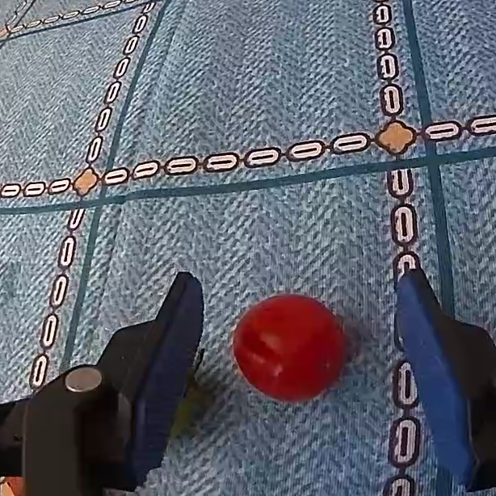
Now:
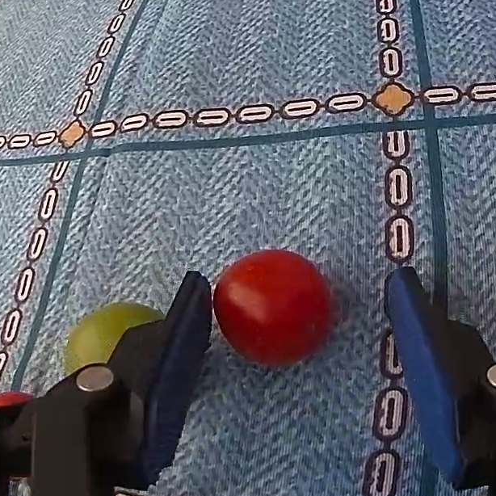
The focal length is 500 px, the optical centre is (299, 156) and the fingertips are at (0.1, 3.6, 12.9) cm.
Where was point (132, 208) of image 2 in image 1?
[149, 254]
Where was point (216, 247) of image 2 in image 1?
[233, 290]
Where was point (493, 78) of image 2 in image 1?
[491, 110]
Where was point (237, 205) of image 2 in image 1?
[250, 249]
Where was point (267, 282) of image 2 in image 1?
[283, 324]
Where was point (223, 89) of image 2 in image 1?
[230, 133]
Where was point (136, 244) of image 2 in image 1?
[156, 289]
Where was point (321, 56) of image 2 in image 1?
[323, 97]
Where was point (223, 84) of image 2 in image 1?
[230, 128]
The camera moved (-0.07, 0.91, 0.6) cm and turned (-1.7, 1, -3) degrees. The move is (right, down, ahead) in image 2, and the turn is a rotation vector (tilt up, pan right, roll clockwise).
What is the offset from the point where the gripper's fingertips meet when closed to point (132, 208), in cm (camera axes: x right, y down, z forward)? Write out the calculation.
In image 1: (149, 254)
Lens distortion: too large to triangulate
Depth ≈ 16.2 cm
Right of the camera ≈ -5.7 cm
Down from the camera ≈ 1.8 cm
From the fingertips = (right, down, depth) − fingertips = (-5.7, 1.8, 16.2) − (0.1, 3.6, 12.9) = (-5.8, -1.8, 3.3) cm
Is that point where the fingertips would close? no
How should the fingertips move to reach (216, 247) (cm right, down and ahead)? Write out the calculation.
In image 1: (233, 290)
Lens distortion: too large to triangulate
Depth ≈ 14.7 cm
Right of the camera = (x − centre x) × depth ÷ focal length = (216 − 299) × 14.7 ÷ 500 = -2.4 cm
Down from the camera = (y − centre y) × depth ÷ focal length = (247 − 156) × 14.7 ÷ 500 = 2.7 cm
From the fingertips = (right, down, depth) − fingertips = (-2.4, 2.7, 14.7) − (0.1, 3.6, 12.9) = (-2.5, -0.9, 1.8) cm
Is that point where the fingertips would close? no
